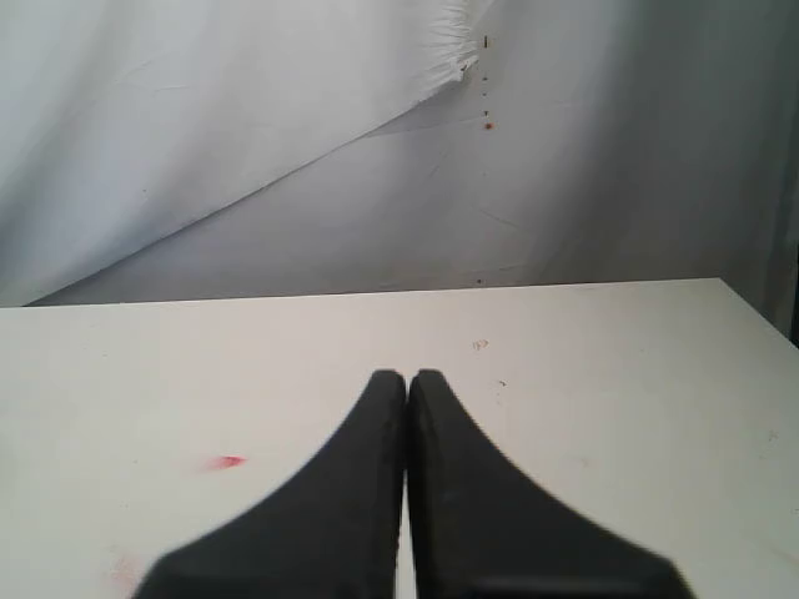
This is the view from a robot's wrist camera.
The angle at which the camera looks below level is 26 degrees.
